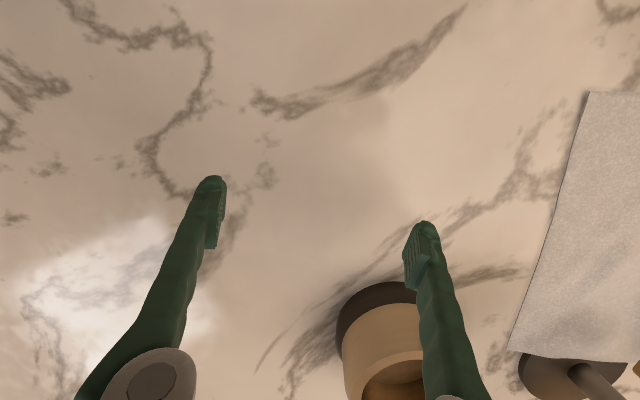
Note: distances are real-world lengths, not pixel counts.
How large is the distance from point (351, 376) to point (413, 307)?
0.081 metres

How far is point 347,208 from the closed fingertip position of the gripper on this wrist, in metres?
0.071

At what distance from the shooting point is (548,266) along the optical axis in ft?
0.849

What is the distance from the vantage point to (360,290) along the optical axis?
10.65 inches

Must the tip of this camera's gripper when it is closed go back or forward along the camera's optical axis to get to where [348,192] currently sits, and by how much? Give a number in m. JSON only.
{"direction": "forward", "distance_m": 0.061}

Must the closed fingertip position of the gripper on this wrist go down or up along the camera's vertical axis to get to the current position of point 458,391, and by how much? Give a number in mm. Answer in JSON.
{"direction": "down", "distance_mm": 44}

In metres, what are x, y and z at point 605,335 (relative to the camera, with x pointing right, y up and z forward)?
(0.306, -0.145, 0.274)

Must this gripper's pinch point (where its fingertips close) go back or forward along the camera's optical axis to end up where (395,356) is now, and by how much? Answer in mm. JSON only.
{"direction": "forward", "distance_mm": 23}

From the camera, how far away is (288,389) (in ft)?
1.042

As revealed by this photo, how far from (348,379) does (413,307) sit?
0.084 meters

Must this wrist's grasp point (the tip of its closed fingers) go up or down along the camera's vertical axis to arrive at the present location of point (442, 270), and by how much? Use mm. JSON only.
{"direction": "down", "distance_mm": 24}

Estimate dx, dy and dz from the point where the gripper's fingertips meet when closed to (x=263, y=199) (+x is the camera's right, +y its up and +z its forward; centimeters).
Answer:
(-5.2, 1.3, 6.3)

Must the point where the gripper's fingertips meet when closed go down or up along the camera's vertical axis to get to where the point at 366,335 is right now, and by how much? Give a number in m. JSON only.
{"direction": "down", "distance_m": 0.106}

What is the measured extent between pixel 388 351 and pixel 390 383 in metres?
0.100

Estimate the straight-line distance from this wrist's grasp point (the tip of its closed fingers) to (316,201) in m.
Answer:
0.065

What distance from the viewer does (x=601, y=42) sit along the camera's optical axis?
19.8 centimetres

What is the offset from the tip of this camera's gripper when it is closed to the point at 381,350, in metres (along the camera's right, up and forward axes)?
(0.050, -0.108, 0.028)

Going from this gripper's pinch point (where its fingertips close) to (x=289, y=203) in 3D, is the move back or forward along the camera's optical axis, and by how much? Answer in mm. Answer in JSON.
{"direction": "forward", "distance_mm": 64}

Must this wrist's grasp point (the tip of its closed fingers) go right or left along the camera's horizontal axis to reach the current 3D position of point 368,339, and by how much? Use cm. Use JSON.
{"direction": "right", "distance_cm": 4.2}

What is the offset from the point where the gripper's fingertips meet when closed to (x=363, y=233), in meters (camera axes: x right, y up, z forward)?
(0.043, -0.020, 0.074)
